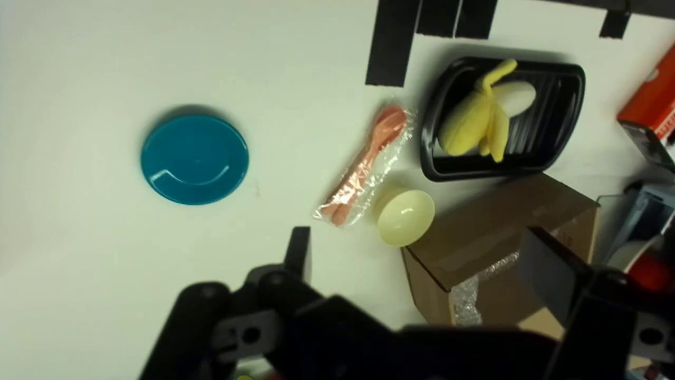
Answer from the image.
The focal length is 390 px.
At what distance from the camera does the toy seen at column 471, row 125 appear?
Approx. 44.4 cm
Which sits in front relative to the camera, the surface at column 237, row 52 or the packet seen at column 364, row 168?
The surface at column 237, row 52
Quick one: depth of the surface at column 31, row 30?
Approx. 29.7 cm
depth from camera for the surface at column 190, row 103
Approx. 36.4 cm
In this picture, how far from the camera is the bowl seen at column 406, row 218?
Approx. 51.5 cm
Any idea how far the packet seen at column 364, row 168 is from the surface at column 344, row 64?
Approx. 12.4 cm
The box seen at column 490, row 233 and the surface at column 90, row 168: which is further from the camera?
The box seen at column 490, row 233
